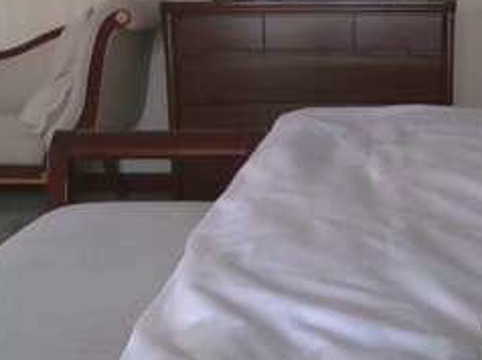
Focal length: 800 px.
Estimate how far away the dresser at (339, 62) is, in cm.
319.4
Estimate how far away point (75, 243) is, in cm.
140.9
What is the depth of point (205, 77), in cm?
321.1
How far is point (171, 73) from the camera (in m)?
3.21
